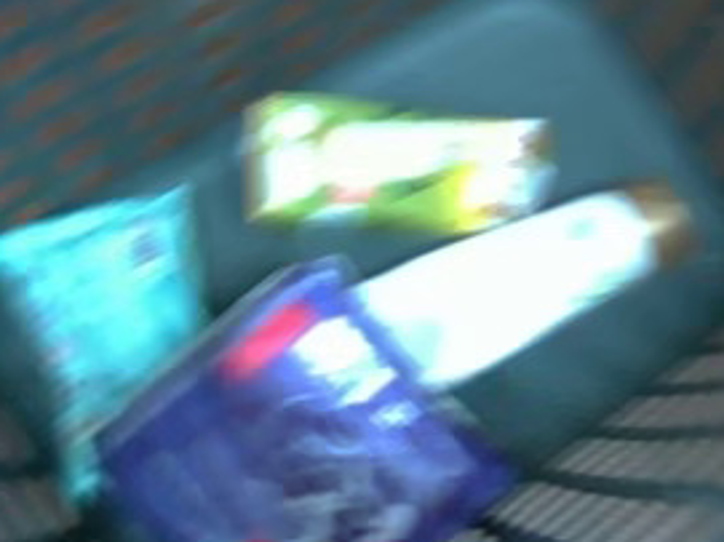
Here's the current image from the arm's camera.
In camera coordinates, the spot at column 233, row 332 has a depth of thirty-five centimetres.
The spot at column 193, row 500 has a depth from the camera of thirty-five centimetres.
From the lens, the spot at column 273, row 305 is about thirty-five centimetres away.
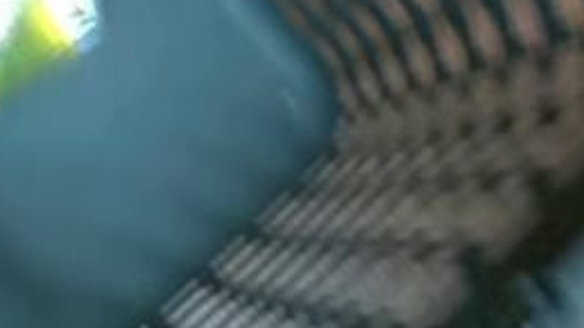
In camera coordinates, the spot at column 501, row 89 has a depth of thirty-three centimetres.
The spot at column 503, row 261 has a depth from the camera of twenty-two centimetres.
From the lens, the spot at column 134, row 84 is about forty-three centimetres away.
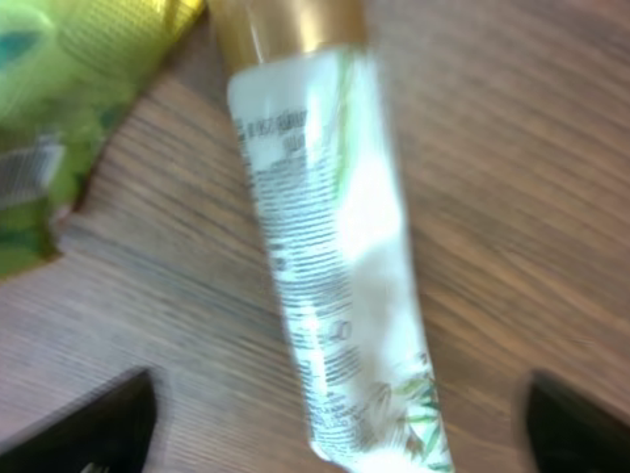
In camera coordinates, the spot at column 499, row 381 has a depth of twenty-one centimetres.
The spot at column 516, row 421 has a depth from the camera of twenty-two centimetres.
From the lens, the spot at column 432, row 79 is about seventeen centimetres away.
